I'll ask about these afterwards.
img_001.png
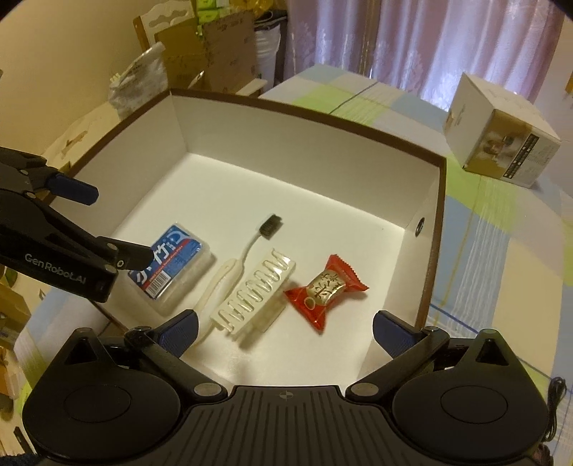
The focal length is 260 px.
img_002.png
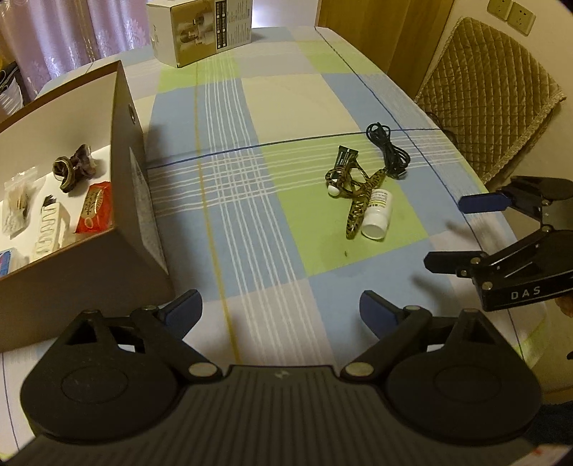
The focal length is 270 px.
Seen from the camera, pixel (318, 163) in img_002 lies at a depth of 31.1 centimetres.
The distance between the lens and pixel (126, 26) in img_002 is 91.8 centimetres.
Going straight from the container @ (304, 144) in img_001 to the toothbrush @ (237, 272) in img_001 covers 15.6 centimetres.
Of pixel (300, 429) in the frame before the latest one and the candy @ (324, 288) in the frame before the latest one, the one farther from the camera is the candy @ (324, 288) in the frame before the latest one.
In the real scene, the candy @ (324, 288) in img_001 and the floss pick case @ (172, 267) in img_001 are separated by 15.0 centimetres, point to point.
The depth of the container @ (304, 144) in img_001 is 27.6 centimetres.
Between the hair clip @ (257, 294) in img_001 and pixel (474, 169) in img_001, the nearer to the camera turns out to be the hair clip @ (257, 294) in img_001.
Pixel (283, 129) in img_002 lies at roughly 33.8 centimetres from the camera.
